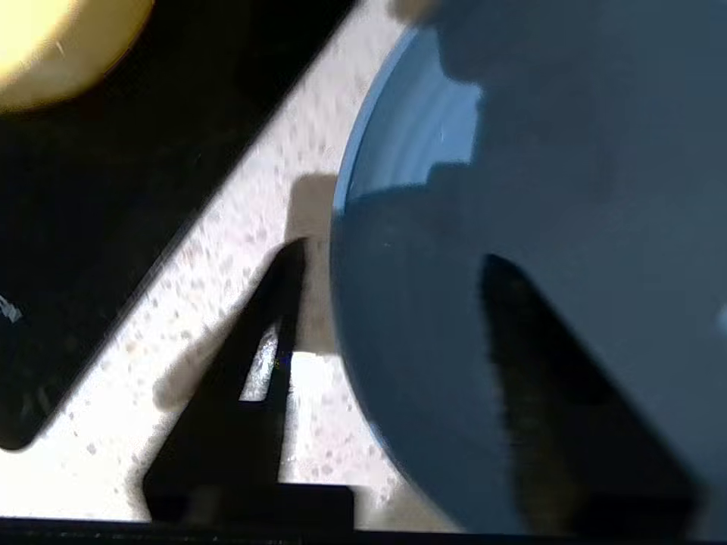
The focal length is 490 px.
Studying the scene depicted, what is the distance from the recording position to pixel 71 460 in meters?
0.18

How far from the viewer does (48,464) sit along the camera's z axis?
0.18 metres

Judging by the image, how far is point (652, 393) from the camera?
0.597ft

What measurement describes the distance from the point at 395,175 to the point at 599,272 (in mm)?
81

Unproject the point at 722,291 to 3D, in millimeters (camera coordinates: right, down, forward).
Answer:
(131, 7, 182)

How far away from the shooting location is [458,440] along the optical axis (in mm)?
166

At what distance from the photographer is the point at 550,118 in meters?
0.17

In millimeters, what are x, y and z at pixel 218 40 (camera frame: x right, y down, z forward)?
(-49, -79, 166)

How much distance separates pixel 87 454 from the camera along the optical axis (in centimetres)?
18.5

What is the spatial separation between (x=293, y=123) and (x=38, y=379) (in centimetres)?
13.3

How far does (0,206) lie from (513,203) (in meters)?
0.18

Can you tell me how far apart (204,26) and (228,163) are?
0.05 m

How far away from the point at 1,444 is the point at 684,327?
0.842ft

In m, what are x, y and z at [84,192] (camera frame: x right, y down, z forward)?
(-0.099, -0.028, 0.170)

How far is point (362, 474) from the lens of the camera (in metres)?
0.19

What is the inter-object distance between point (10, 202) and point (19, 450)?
3.66 inches

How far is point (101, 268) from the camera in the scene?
17.5cm

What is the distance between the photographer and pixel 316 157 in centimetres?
17.3
